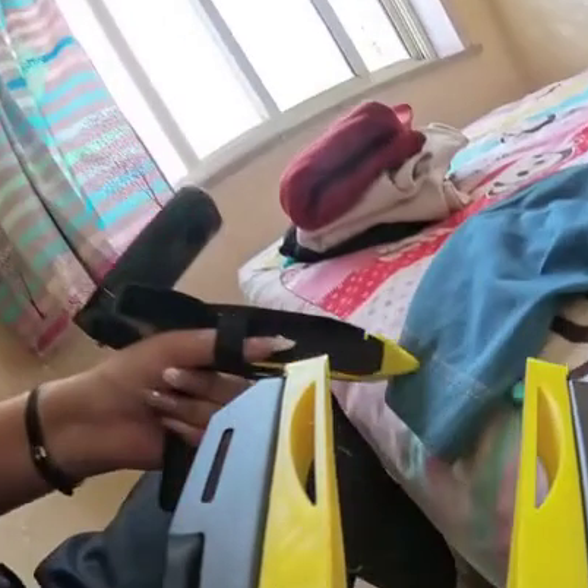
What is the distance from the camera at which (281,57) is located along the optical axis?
1.789 metres

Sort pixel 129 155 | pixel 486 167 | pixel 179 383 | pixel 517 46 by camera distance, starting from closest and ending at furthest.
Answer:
1. pixel 179 383
2. pixel 486 167
3. pixel 129 155
4. pixel 517 46

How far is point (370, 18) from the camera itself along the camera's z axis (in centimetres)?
187.4

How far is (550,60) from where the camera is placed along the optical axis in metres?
1.608

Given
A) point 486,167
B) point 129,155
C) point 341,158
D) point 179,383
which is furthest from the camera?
point 129,155

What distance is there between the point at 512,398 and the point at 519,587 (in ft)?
0.642

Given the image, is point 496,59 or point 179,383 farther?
point 496,59

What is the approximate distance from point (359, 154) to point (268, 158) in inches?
40.61

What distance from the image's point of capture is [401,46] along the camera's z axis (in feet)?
6.326

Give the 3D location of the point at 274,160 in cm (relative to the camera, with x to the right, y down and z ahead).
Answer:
(-9.3, -51.5, 160.4)

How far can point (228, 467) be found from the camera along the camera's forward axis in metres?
0.084

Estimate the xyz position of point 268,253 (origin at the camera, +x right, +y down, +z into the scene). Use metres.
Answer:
(-0.068, -0.103, 1.081)

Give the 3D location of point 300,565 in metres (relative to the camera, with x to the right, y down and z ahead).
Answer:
(-0.001, 0.045, 0.061)

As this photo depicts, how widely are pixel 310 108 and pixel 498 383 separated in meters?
1.725

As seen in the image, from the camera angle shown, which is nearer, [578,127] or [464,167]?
[578,127]

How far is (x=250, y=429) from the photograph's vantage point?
3.64 inches

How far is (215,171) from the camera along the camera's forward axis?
1563mm

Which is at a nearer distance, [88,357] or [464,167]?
[464,167]

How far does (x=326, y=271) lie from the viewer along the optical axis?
2.187 feet

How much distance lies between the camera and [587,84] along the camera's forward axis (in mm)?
1113

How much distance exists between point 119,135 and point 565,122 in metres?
1.351

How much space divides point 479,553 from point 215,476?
223 millimetres

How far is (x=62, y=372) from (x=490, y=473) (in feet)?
5.293
